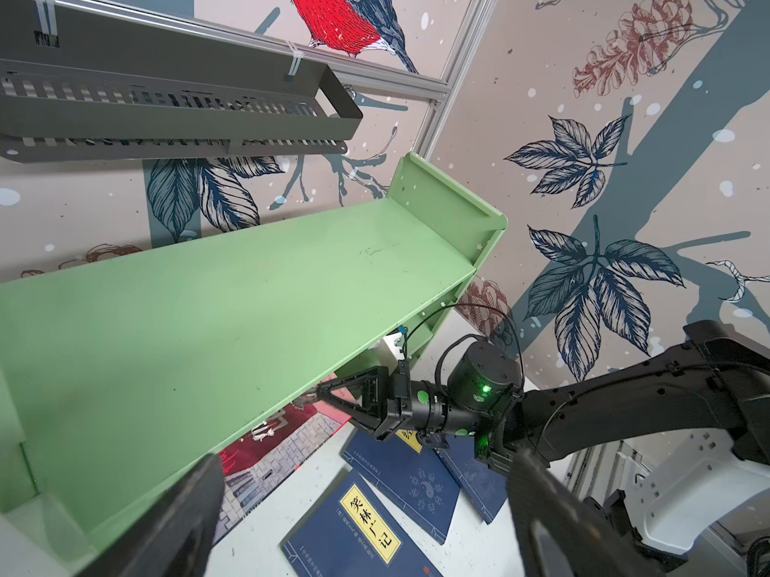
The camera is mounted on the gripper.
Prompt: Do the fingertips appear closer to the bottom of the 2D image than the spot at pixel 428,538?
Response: No.

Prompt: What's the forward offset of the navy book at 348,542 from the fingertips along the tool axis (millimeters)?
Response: To be level with the navy book at 348,542, the gripper must still advance 177 mm.

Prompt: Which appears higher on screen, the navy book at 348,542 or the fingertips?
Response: The fingertips are higher in the photo.

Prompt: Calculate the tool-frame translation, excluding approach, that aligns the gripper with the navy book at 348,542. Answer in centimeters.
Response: In the tool frame, pointing the fingers straight at the navy book at 348,542 calls for a shift of 1.8 cm left and 39.0 cm down.

